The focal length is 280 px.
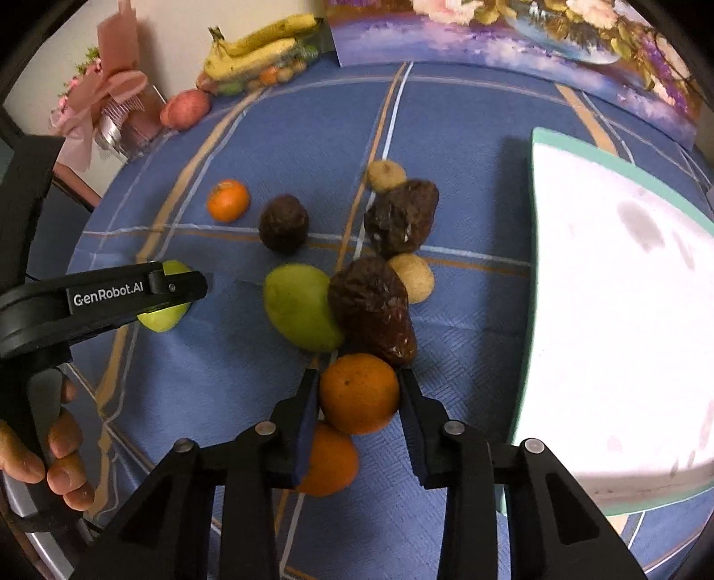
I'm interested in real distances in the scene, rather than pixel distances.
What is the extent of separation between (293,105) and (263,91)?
4.65 inches

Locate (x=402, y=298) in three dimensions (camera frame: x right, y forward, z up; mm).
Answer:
(20, 115, 4)

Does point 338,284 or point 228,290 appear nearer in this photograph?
point 338,284

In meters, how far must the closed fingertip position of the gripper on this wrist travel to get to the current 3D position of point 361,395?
0.026

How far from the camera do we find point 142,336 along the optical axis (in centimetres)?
18.6

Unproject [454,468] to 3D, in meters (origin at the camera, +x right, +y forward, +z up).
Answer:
(0.027, 0.063, -0.045)

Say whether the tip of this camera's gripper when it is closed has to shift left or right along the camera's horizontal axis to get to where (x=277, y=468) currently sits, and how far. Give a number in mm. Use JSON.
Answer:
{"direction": "left", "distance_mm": 23}

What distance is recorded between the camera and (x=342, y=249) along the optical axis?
16.4 cm

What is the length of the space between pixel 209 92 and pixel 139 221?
0.864 ft

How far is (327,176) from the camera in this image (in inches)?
7.41

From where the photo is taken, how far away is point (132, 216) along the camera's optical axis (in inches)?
10.53

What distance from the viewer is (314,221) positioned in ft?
0.580

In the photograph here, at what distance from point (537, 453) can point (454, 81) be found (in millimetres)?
322

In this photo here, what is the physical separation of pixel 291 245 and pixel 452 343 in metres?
0.107

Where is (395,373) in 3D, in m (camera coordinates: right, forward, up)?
(0.017, 0.115, -0.029)

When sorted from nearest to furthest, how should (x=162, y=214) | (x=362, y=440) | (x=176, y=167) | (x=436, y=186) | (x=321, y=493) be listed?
1. (x=321, y=493)
2. (x=362, y=440)
3. (x=436, y=186)
4. (x=162, y=214)
5. (x=176, y=167)

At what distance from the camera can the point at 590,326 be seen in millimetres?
110

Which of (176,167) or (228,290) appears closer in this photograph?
(228,290)

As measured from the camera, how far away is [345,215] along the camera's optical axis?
172 mm

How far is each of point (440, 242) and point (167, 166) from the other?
1.259 ft

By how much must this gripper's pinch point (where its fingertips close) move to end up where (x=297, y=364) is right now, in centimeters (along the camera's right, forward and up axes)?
(-3.3, 1.7, 0.5)

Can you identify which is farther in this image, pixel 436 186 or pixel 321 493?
pixel 436 186

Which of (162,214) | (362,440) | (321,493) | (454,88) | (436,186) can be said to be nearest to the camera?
(321,493)

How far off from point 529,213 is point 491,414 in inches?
4.87

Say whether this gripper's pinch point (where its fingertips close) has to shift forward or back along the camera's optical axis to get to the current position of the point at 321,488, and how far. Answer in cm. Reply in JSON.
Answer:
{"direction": "back", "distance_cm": 3.1}

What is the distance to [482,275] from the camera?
138mm

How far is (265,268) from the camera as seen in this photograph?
173 mm
